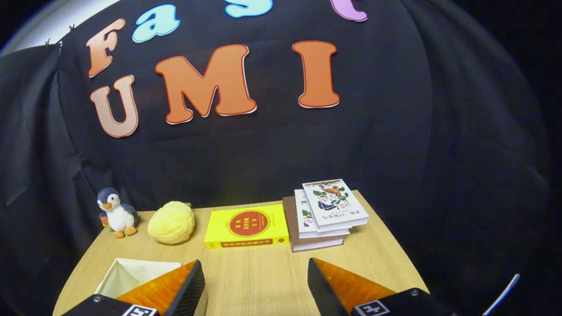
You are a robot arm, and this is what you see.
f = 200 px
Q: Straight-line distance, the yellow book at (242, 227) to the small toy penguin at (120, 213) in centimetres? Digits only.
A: 50.6
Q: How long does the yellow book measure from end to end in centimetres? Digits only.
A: 26.0
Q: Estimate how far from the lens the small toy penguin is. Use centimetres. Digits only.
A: 69.5
